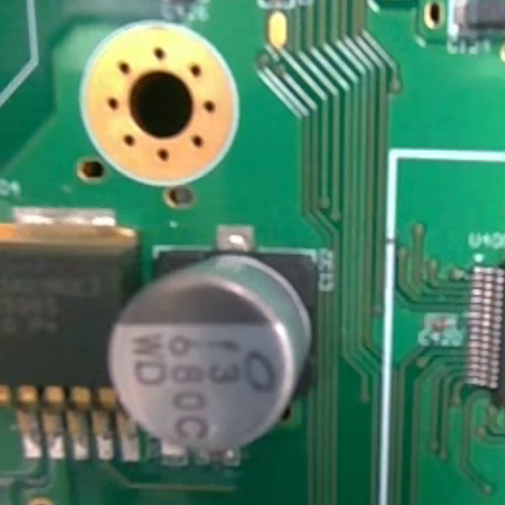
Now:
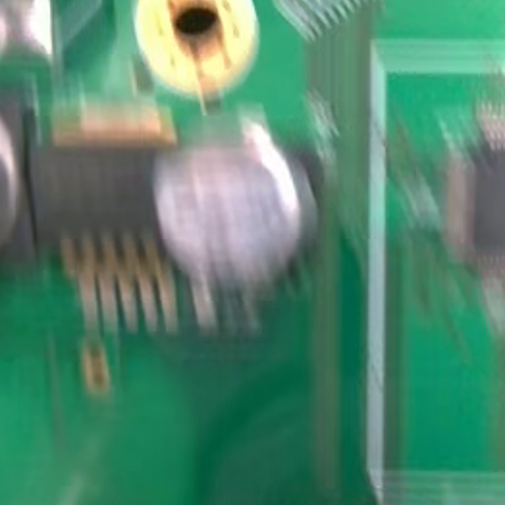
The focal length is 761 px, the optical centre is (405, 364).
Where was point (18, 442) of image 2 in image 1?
out of view
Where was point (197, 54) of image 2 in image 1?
[160, 131]
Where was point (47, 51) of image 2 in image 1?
out of view
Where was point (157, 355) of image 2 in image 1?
[110, 494]
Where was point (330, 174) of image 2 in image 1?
[326, 283]
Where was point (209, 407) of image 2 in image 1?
out of view
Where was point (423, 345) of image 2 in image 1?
[435, 488]
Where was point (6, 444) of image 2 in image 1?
out of view
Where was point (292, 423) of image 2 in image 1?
out of view
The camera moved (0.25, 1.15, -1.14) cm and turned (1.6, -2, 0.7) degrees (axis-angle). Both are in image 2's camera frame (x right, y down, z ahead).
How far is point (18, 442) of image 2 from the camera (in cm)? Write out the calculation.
Same point in image 1: out of view, so can't triangulate
Depth ≈ 6.6 cm
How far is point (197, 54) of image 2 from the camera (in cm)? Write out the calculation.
Same point in image 1: (160, 131)
Lens distortion: small
Corrected for the turn = (160, 131) rotated by (-1.6, 2, -0.7) degrees = (188, 159)
Disparity in y = 159 − 54 = 105 px
Pixels from centre = 159 − 364 = -205 px
Depth = (focal length × move down − pixels from centre × move ahead) / disparity = (761 × 1.15 − (-205) × (-1.14)) / 105 = (875.15 − 233.7) / 105 = 641.45 / 105 = 6.1 cm
